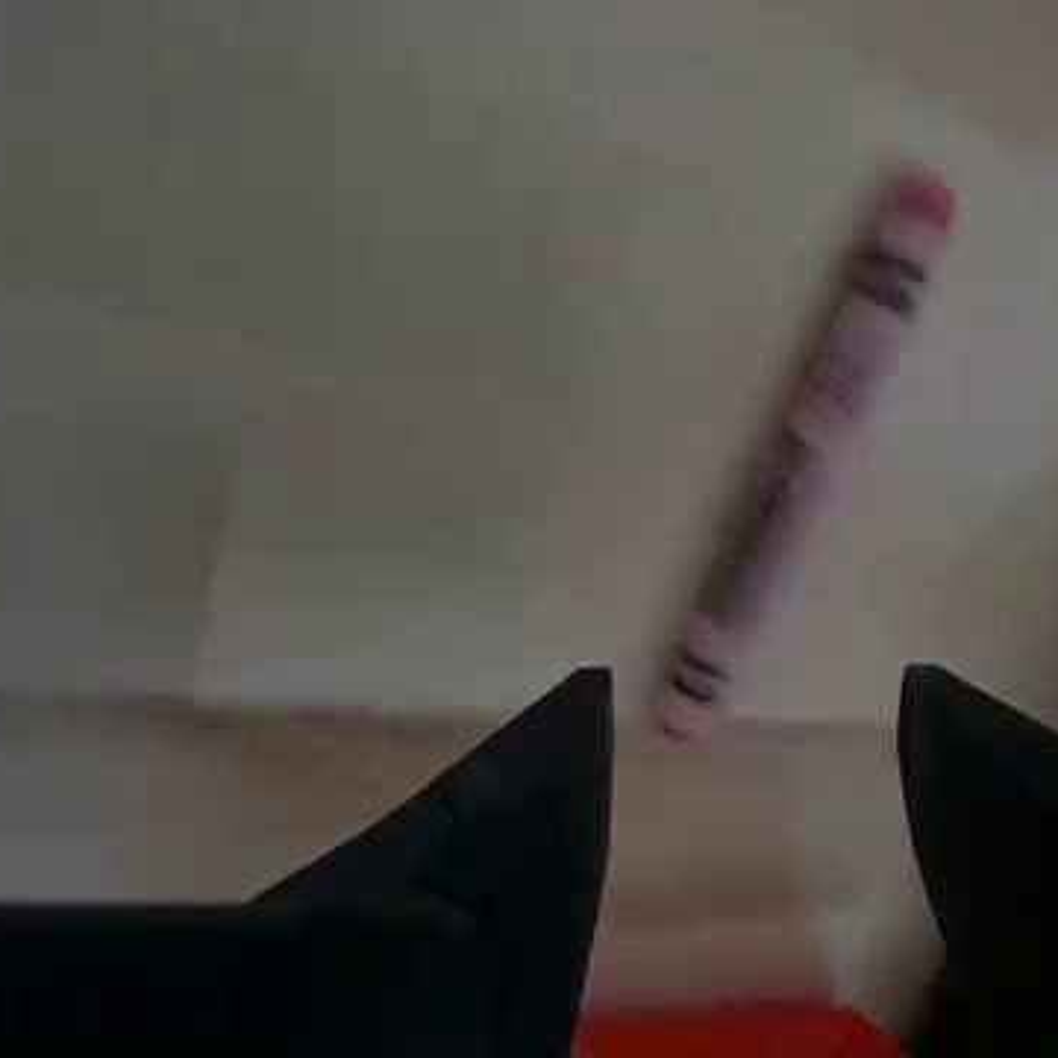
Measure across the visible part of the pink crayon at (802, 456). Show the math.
Physical span: about 8.5 cm
Edge pixels: (668, 734), (937, 179)
Span in the image = sqrt((937 - 668)^2 + (734 - 179)^2) = 617 px
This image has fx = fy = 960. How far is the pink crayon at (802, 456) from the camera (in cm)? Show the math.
Distance = focal length * physical span / span in the image = 960 * 8.5 / 617 = 13.2 cm
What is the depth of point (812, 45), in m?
0.10
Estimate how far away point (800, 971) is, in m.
0.19
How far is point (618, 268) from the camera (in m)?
0.11
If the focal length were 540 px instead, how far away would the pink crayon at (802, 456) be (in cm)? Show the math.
Distance = focal length * physical span / span in the image = 540 * 8.5 / 617 = 7.4 cm
